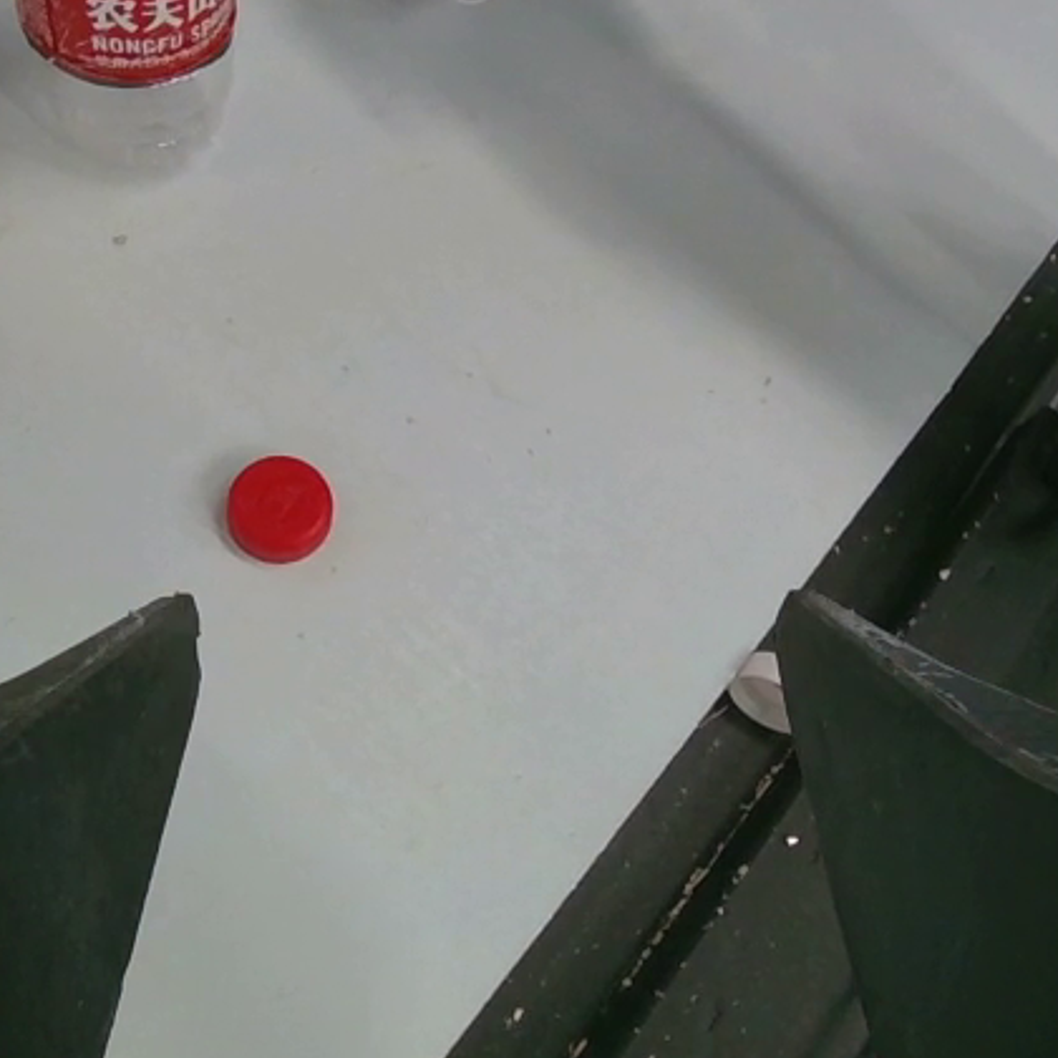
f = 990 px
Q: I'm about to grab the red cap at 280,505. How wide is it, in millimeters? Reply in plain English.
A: Measured across, the red cap at 280,505 comes to 33mm.
